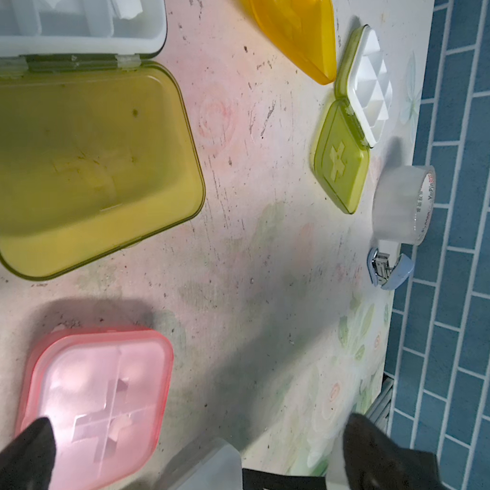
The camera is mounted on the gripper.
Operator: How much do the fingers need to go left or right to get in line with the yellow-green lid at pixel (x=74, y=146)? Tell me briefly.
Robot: Approximately 5.3cm left.
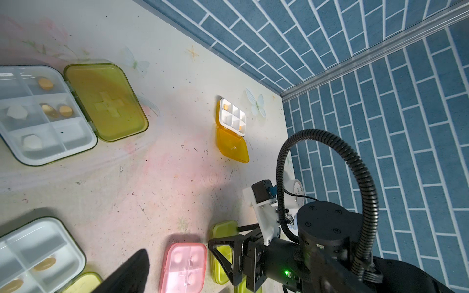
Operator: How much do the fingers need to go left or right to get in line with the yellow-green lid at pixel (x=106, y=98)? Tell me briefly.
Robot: Approximately 17.3cm left.
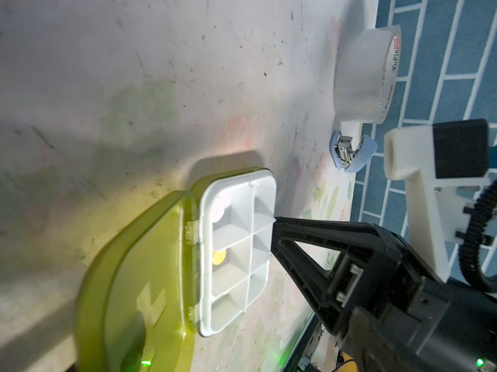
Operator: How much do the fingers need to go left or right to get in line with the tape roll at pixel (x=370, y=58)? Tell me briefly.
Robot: Approximately 12.3cm right.
